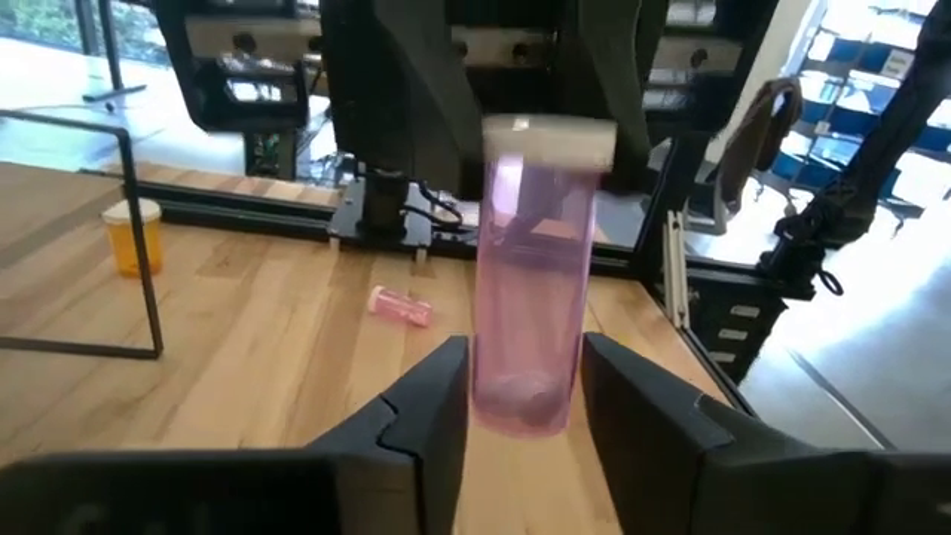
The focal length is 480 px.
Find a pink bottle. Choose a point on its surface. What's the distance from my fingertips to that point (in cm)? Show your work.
Where the fingertips would meet: at (525, 356), depth ≈ 11.0 cm
Pink bottle: at (550, 153), depth ≈ 8.5 cm
Ahead = object depth - fingertip depth = 8.5 - 11.0 = -2.5 cm
Right of the fingertips ≈ 0.2 cm
Down from the fingertips ≈ -4.0 cm
Total distance = sqrt(ahead^2 + right^2 + down^2) = sqrt((-2.5)^2 + 0.2^2 + (-4.0)^2) = 4.7 cm
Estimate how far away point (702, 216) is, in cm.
221.4
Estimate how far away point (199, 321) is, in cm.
42.8
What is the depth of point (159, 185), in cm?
61.8
